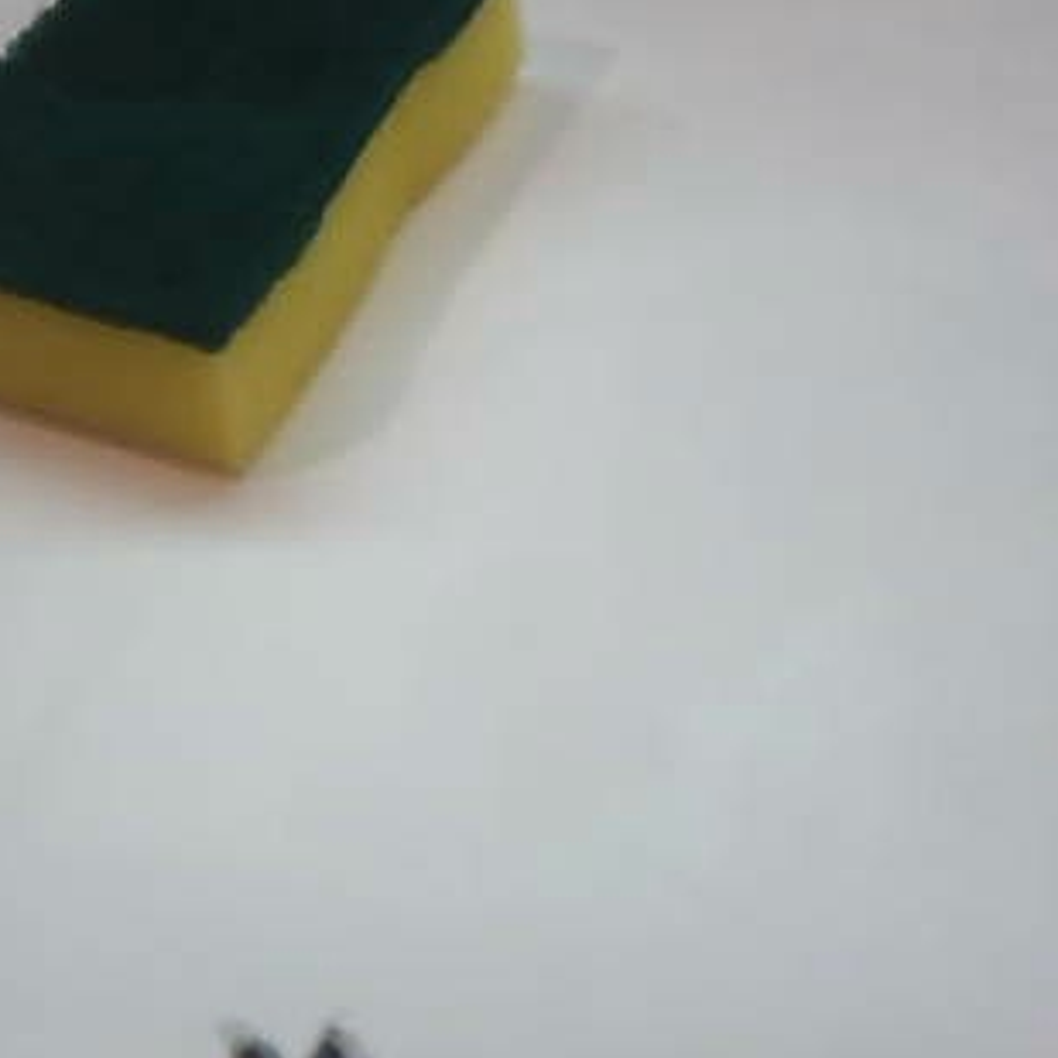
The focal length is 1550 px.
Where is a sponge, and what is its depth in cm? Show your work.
Pixel: (183, 152)
Opposite edges: (23, 34), (377, 274)
Size in the image = √((377 - 23)² + (274 - 34)²) = 428 px
True size ≈ 7.1 cm
Distance from the camera = focal length × true size / size in the image = 1550 × 7.1 / 428 = 25.7 cm
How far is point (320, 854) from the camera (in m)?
0.19
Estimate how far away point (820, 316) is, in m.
0.24
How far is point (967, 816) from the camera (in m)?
0.18
